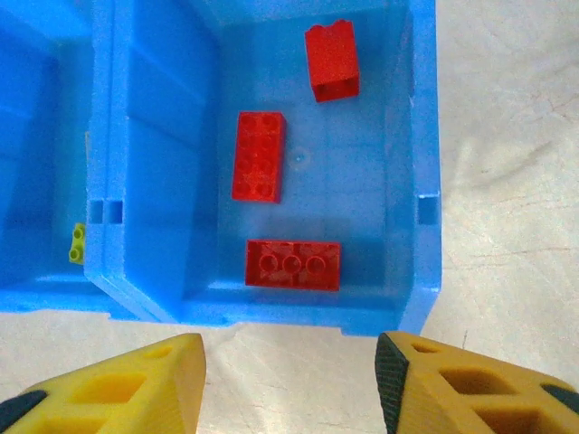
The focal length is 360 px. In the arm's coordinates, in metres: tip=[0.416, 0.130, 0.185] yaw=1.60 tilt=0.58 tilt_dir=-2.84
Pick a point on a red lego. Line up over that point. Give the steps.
Red lego: at (330, 45)
Where the gripper would land: (327, 295)
Offset right in the picture ≈ 0.007 m
Offset up in the picture ≈ 0.163 m
Picture right, in the arm's axes = (cos(yaw), sin(yaw)) = (cos(1.60), sin(1.60)) = (-0.029, 1.000)
Picture up, in the arm's axes = (-sin(yaw), cos(yaw)) = (-1.000, -0.029)
Move = offset right · picture right + offset up · picture up = 0.007 · (-0.029, 1.000) + 0.163 · (-1.000, -0.029) = (-0.163, 0.002) m
Target = tip + move = (0.416, 0.130) + (-0.163, 0.002) = (0.253, 0.132) m
Length of the move = √((-0.163)² + 0.002²) = 0.163 m
Lined up to begin with (within 0.02 m)? 0.163 ≥ 0.02, so no
